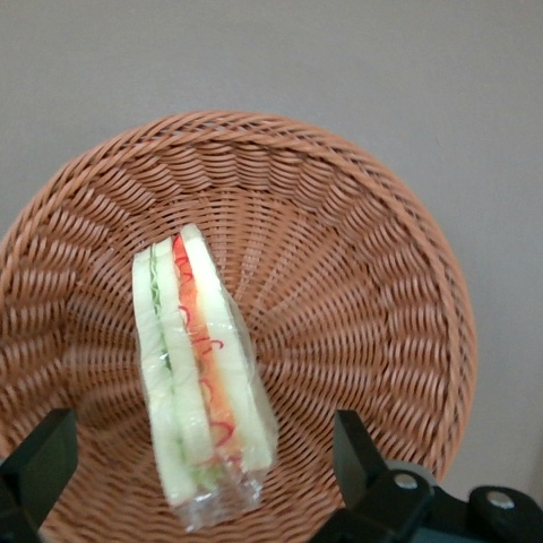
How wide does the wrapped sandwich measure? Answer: Close to 54 mm.
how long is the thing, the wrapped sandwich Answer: 155 mm.
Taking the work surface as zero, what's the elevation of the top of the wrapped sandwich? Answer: Its top is 130 mm up.
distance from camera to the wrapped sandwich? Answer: Maybe 190 mm.
